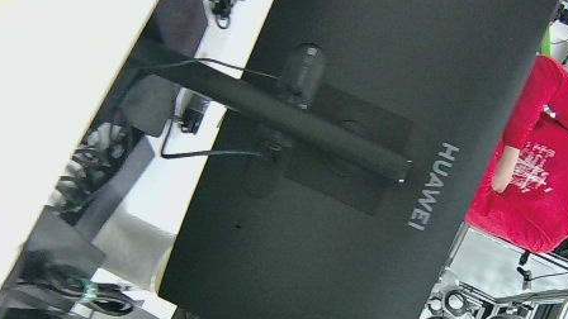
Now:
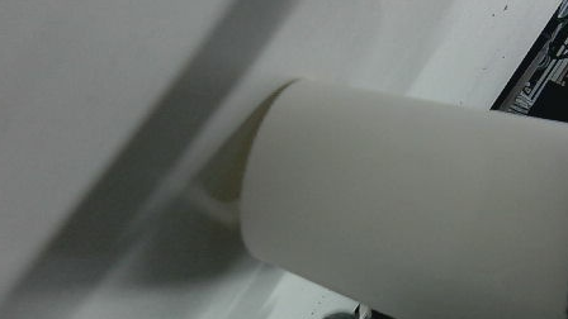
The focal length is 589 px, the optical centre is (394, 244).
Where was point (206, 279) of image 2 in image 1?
out of view
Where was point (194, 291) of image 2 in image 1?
out of view
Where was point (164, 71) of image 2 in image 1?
out of view
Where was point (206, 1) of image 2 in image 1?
out of view
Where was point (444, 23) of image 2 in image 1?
out of view
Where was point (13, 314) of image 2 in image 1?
out of view
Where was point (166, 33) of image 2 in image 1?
out of view
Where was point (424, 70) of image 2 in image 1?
out of view
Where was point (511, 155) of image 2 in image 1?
out of view
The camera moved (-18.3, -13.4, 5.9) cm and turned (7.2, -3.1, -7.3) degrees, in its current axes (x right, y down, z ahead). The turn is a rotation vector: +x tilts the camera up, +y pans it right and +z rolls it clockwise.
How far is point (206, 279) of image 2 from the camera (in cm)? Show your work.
In image 1: out of view, so can't triangulate
Depth by eye ~ 18.1 cm
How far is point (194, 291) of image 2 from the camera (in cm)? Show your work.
In image 1: out of view, so can't triangulate
Depth by eye ~ 17.8 cm
